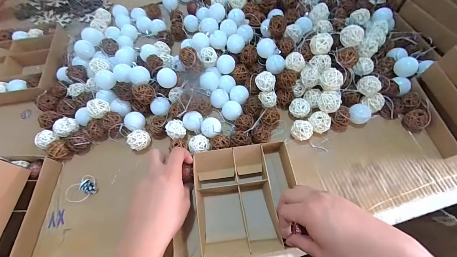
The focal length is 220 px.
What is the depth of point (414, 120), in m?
0.40
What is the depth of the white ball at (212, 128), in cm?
42.4
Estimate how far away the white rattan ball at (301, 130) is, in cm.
41.4
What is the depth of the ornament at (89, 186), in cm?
39.4
